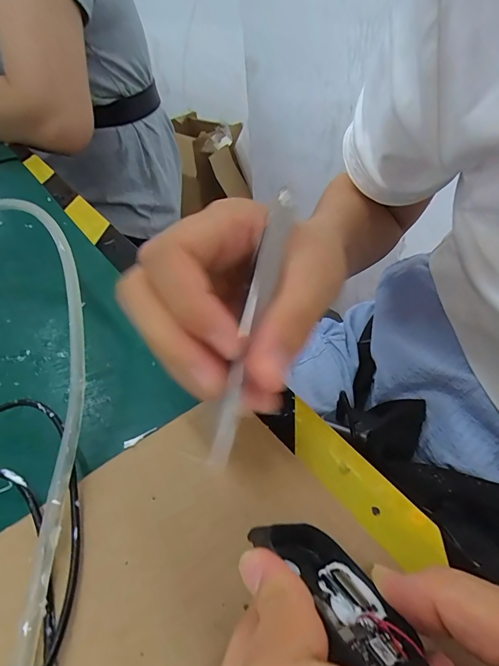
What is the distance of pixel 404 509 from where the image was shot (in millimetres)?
148

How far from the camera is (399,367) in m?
0.335

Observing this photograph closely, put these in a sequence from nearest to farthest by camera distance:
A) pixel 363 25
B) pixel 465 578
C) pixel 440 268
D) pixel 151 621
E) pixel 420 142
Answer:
pixel 465 578 < pixel 151 621 < pixel 420 142 < pixel 440 268 < pixel 363 25

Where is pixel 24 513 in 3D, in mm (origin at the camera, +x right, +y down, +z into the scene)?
(-90, 73, 155)

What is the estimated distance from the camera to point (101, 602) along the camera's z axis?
0.428 ft

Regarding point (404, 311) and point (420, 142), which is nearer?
point (420, 142)

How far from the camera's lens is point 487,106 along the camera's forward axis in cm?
16.2

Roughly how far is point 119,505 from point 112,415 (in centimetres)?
5.0

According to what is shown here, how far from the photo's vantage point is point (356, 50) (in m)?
0.693

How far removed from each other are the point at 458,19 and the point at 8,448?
0.270 metres

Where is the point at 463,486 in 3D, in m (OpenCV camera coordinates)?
(0.148, 0.106, 0.266)

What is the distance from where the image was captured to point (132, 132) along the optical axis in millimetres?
671

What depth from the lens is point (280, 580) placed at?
0.093 m

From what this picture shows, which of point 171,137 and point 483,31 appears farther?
point 171,137

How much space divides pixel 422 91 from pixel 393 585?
203 mm

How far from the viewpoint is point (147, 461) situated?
6.53 inches

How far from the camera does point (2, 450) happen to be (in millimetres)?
179

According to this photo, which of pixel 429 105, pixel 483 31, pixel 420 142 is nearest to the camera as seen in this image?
pixel 483 31

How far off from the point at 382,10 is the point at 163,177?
0.453 m

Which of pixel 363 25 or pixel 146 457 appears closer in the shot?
pixel 146 457

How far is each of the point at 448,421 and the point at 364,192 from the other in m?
0.192

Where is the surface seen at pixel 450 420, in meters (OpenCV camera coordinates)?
(0.159, 0.069, 0.304)

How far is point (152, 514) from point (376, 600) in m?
0.084
